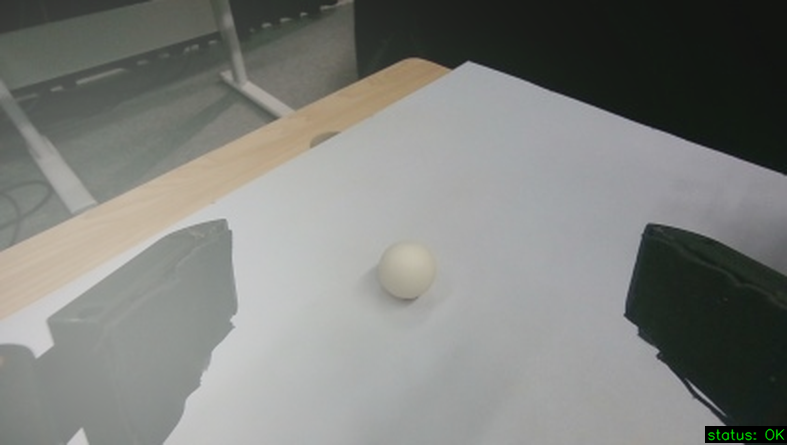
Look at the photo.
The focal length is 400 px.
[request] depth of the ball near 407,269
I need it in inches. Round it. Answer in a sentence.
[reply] The camera's distance to the ball near 407,269 comes out to 10 inches.
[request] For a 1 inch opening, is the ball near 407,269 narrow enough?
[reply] no
